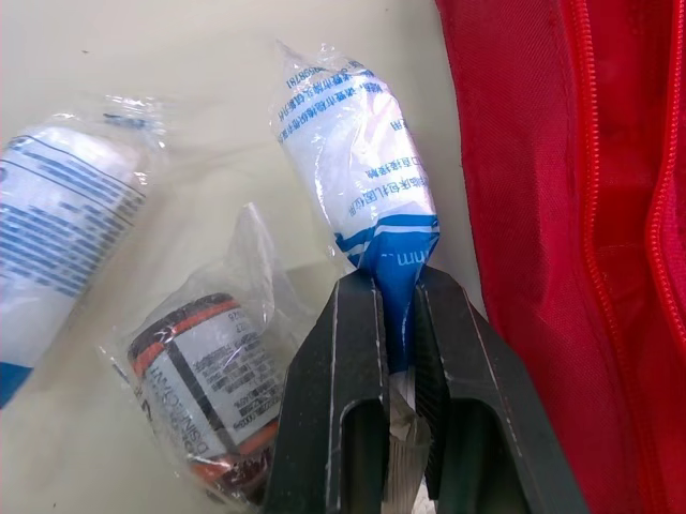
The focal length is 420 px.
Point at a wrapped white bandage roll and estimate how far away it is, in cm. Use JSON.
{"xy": [359, 161], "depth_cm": 8.7}
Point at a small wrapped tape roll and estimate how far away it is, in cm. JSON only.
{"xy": [205, 375], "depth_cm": 9.5}
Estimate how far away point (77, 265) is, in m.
0.103
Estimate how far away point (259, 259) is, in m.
0.113
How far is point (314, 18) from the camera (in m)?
0.132
